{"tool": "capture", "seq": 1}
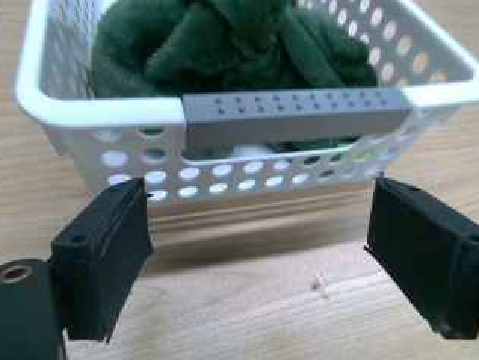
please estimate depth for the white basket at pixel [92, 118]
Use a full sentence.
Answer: From the viewpoint of this photo, the white basket at pixel [92, 118] is 9.4 cm away.
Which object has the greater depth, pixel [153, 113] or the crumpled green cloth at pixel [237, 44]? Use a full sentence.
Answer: Depth comparison of pixel [153, 113] and the crumpled green cloth at pixel [237, 44]: the farther is the crumpled green cloth at pixel [237, 44].
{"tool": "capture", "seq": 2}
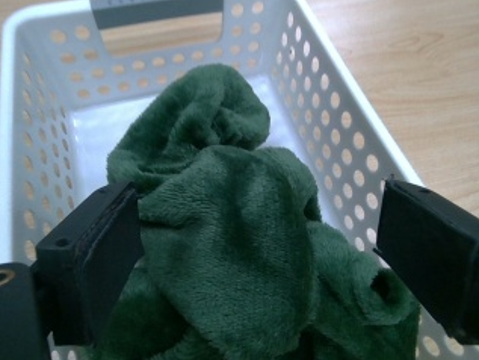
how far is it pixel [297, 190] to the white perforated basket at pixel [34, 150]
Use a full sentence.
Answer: Going straight from pixel [297, 190] to the white perforated basket at pixel [34, 150] covers 12.8 cm.
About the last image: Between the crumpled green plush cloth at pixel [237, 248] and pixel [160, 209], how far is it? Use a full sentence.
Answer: Measured in 3D, the distance from pixel [160, 209] to the crumpled green plush cloth at pixel [237, 248] is 3.2 cm.
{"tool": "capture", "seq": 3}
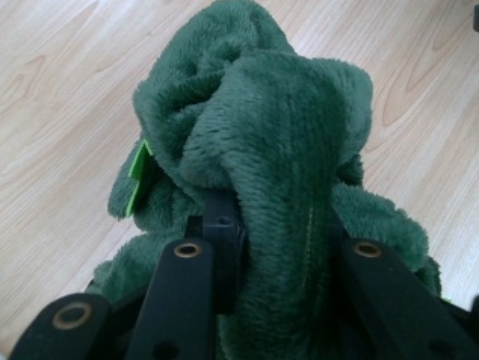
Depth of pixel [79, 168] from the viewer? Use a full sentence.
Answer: The depth of pixel [79, 168] is 25.5 cm.
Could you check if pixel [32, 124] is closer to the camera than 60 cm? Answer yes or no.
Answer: Yes.
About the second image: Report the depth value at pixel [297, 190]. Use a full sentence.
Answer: The camera sees pixel [297, 190] at a depth of 13.6 cm.
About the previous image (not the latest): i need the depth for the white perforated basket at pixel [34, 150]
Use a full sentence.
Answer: The distance from the camera to the white perforated basket at pixel [34, 150] is 15.7 cm.
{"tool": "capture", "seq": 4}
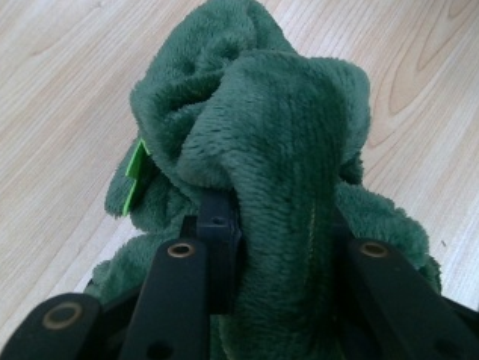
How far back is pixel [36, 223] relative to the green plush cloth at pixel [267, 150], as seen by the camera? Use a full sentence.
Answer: Pixel [36, 223] is more remote from the camera than the green plush cloth at pixel [267, 150] by 12.1 cm.
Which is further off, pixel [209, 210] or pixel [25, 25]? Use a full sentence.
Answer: Of pixel [209, 210] and pixel [25, 25], the more distant from the viewpoint is pixel [25, 25].
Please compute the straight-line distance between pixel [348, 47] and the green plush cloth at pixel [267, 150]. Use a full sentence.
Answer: The real-world distance between pixel [348, 47] and the green plush cloth at pixel [267, 150] is approximately 18.8 cm.
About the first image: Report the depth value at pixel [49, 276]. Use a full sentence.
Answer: Looking through the camera, pixel [49, 276] is about 6.0 cm away.
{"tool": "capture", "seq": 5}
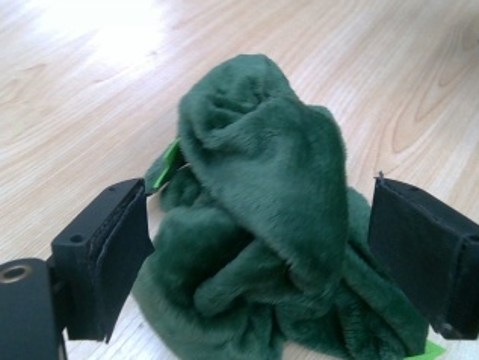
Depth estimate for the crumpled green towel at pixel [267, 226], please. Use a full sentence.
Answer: The image puts the crumpled green towel at pixel [267, 226] at a depth of 12.4 cm.
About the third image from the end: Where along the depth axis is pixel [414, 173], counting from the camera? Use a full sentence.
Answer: The z-distance from the camera to pixel [414, 173] is 26.0 cm.
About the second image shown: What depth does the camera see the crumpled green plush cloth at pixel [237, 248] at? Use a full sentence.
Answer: Measured from the camera, the crumpled green plush cloth at pixel [237, 248] is 11.3 cm away.
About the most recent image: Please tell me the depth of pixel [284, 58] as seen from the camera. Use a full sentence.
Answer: The distance between the camera and pixel [284, 58] comes out to 29.2 cm.
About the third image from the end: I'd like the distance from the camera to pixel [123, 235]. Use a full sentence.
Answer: The z-distance from the camera to pixel [123, 235] is 24.3 cm.
